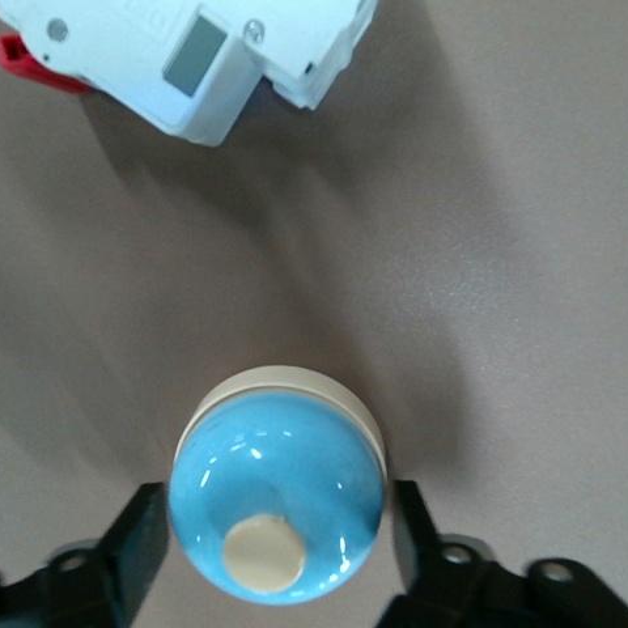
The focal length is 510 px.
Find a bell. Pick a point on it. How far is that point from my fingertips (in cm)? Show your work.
Where the fingertips would meet: at (278, 500), depth ~ 16.4 cm
Bell: at (278, 503), depth ~ 11.7 cm
Ahead = object depth - fingertip depth = 11.7 - 16.4 = -4.7 cm
Right of the fingertips ~ 0.3 cm
Down from the fingertips ~ -1.6 cm
Straight-line distance = sqrt(ahead**2 + right**2 + down**2) = sqrt((-4.7)**2 + 0.3**2 + (-1.6)**2) = 5.0 cm
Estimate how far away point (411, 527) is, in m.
0.12
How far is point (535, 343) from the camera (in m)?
0.14
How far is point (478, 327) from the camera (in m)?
0.14
